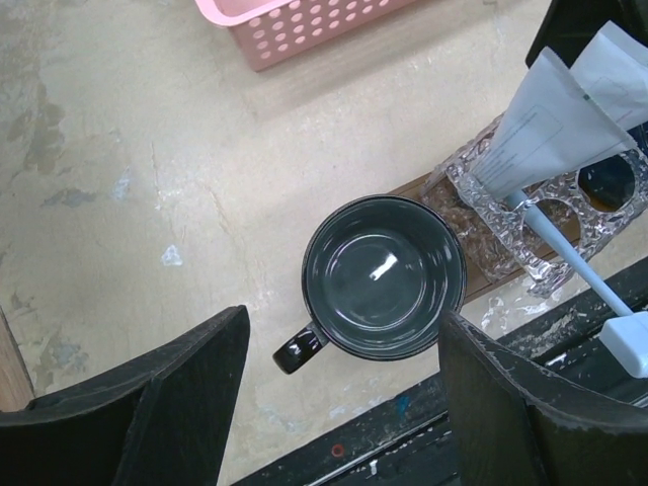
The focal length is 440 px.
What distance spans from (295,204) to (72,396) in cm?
28.6

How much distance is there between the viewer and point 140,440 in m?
0.078

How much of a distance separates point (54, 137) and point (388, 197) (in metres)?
0.293

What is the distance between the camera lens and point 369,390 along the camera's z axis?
0.342 metres

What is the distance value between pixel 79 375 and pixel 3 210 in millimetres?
145

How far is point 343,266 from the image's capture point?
1.030ft

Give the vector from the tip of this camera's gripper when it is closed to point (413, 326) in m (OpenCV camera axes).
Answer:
(0.050, 0.027, 0.122)

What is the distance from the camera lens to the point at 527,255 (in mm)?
239

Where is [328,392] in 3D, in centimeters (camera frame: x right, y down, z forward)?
(0.4, 11.7, 34.3)

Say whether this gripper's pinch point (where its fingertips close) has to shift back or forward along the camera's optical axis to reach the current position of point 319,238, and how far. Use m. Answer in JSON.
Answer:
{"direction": "forward", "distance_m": 0.093}

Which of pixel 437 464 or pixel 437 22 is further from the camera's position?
pixel 437 22

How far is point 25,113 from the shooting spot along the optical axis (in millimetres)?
376

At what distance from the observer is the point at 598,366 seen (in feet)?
1.084

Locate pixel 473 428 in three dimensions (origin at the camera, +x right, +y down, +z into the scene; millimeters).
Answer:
(34, 42, 96)

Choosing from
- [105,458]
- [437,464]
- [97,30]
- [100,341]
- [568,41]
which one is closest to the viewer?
[105,458]

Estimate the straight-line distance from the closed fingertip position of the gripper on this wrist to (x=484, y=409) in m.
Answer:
0.067

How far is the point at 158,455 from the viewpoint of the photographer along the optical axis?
0.085m

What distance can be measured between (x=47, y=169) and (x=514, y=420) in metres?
0.403

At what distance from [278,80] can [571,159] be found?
0.258 meters

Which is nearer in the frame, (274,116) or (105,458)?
(105,458)

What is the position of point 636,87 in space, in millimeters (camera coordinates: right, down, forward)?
(132, -66, 173)

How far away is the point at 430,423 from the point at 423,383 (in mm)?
32

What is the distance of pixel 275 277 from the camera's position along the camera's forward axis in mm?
354

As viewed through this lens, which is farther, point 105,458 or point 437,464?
point 437,464

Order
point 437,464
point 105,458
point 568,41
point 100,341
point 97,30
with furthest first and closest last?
point 97,30, point 100,341, point 437,464, point 568,41, point 105,458

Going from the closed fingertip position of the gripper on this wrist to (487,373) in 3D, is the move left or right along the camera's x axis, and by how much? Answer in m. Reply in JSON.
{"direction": "right", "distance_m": 0.027}

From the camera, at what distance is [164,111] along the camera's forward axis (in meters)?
0.371
